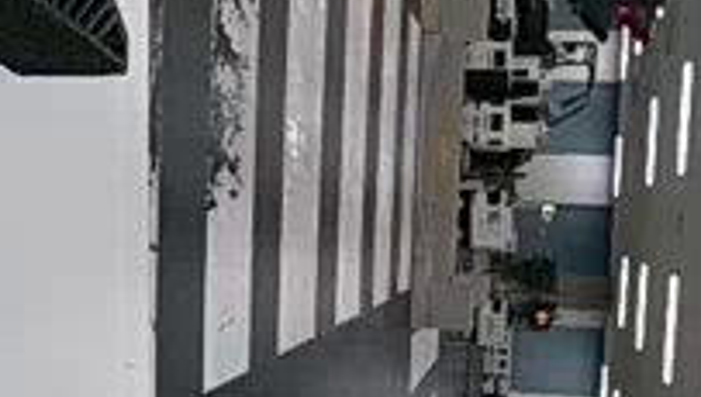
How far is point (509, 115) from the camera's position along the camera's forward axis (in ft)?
29.456

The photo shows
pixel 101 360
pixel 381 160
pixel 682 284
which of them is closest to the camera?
pixel 101 360

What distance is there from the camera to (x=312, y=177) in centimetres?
361.0

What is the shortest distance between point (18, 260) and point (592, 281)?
11.781m

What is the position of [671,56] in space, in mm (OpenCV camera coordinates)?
(3917, -1723, 9038)

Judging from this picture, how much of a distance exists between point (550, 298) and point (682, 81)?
14.644 feet

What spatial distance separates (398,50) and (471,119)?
345.8 cm

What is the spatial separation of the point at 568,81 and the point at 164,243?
419.83 inches

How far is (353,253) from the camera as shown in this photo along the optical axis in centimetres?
444.6

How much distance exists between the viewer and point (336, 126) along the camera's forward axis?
398.9 centimetres

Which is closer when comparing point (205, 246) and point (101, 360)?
point (101, 360)

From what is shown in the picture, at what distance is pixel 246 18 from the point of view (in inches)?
111.15

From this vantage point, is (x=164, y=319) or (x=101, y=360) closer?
(x=101, y=360)

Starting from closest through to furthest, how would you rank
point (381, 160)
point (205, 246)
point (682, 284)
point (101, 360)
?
point (101, 360), point (205, 246), point (381, 160), point (682, 284)

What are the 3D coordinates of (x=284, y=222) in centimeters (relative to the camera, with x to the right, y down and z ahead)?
(-27.4, 10.9, 325.9)

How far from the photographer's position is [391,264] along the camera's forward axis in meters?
5.566

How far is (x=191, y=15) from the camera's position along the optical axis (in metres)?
2.400

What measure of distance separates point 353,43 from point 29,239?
3922 mm

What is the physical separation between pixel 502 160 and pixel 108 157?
9.752 m

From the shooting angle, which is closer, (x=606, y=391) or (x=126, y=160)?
(x=126, y=160)

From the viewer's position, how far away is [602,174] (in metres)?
11.494

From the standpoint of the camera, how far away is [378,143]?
499.6 centimetres

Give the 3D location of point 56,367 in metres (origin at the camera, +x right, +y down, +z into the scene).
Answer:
(-0.203, 0.118, 0.528)
